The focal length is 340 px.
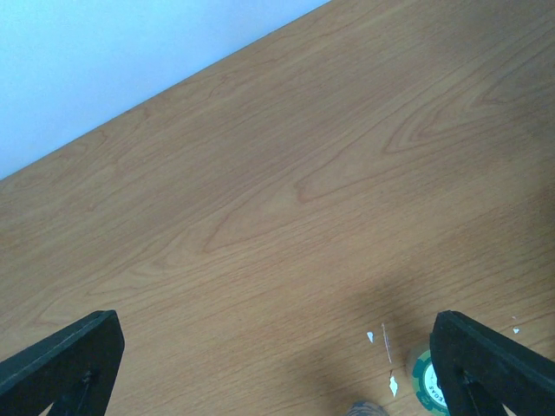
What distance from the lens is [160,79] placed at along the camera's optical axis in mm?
398

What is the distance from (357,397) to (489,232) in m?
0.17

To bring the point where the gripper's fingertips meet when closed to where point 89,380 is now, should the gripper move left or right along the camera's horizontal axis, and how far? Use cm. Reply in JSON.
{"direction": "left", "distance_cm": 4.6}

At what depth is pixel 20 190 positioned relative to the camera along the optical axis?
1.379 feet

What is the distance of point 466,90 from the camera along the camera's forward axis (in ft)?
1.04

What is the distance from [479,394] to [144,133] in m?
0.40

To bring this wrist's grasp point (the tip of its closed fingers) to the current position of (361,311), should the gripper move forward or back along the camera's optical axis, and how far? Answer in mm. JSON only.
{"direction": "forward", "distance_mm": 187}

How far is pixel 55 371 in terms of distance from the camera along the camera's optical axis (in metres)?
0.07

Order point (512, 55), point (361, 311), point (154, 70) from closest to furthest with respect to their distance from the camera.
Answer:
point (361, 311) < point (512, 55) < point (154, 70)

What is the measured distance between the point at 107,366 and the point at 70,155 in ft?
1.32

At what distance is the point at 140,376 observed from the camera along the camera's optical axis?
0.31 metres

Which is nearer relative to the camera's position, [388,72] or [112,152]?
[388,72]

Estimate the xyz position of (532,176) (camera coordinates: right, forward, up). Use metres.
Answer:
(0.216, 0.281, 0.028)

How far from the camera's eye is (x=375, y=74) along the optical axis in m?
0.34

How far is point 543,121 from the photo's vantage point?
0.29 metres

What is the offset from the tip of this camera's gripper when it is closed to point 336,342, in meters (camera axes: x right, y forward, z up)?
(0.051, 0.185, -0.076)

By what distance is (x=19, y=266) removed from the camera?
0.39 meters

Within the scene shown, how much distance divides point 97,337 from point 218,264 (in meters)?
0.24

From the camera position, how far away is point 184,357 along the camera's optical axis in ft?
1.01

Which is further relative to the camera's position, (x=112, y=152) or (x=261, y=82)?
(x=112, y=152)

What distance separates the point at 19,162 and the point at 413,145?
46.5 cm

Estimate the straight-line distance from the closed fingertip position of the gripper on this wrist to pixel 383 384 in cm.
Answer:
21.4

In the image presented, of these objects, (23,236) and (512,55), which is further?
(23,236)

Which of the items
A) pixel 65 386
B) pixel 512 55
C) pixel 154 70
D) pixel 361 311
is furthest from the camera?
pixel 154 70

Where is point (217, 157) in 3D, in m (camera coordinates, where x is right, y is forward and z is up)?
(-0.061, 0.362, 0.056)

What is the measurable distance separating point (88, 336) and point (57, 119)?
0.40 meters

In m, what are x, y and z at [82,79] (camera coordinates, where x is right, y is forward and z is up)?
(-0.204, 0.358, 0.139)
